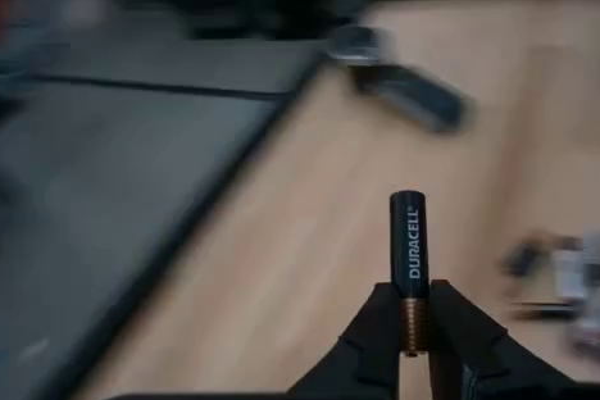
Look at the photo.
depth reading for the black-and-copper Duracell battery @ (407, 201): 4.3 inches
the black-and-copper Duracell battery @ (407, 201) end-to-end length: 1.6 inches
